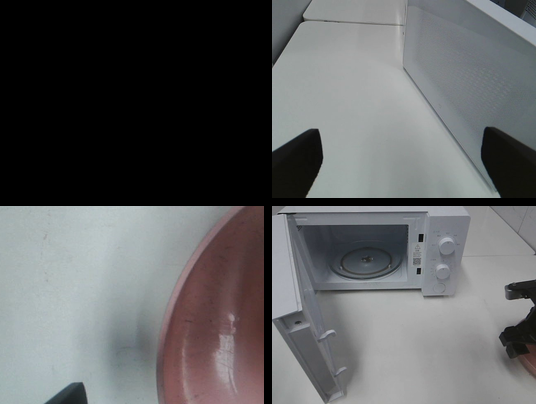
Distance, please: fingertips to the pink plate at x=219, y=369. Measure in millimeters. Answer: Approximately 45mm.
